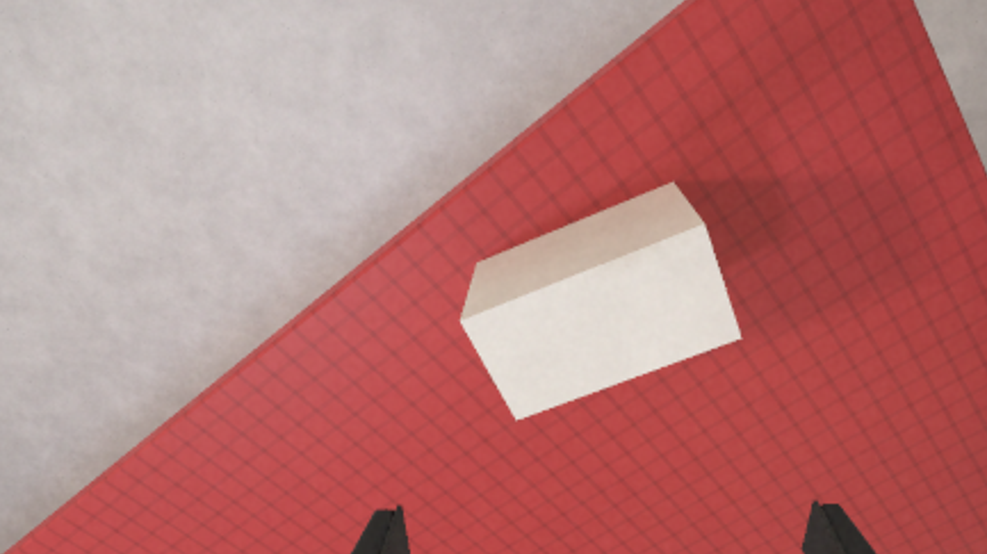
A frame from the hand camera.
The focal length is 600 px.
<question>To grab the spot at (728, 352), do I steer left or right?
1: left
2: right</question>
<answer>2: right</answer>
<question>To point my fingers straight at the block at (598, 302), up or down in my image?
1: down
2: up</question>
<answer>2: up</answer>
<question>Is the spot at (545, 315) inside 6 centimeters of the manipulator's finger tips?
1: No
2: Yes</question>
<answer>1: No</answer>
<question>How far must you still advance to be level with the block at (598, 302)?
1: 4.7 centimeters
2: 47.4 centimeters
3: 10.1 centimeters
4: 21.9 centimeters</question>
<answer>3: 10.1 centimeters</answer>
